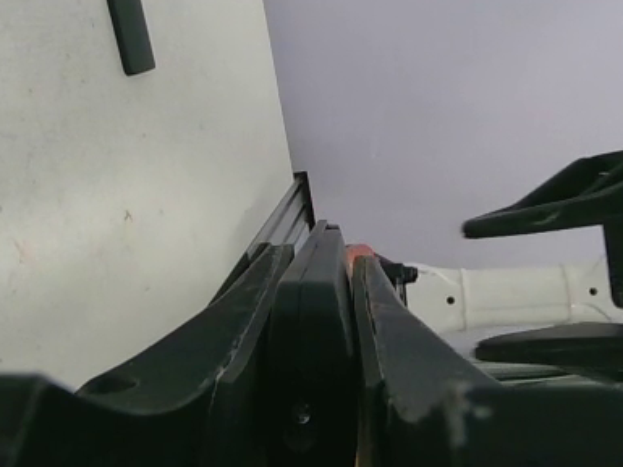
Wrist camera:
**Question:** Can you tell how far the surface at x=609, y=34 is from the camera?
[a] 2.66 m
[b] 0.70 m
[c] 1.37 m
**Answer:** b

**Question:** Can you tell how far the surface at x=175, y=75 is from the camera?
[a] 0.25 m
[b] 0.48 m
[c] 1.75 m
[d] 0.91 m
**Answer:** b

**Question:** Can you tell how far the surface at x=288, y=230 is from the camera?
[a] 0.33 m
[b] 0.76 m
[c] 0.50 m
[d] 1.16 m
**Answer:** b

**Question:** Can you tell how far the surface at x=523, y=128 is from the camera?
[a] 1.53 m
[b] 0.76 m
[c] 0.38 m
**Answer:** b

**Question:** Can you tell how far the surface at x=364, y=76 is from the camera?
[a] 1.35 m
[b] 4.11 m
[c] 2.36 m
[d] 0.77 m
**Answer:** d

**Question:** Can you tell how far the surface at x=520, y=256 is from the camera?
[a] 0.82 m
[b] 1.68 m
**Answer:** a

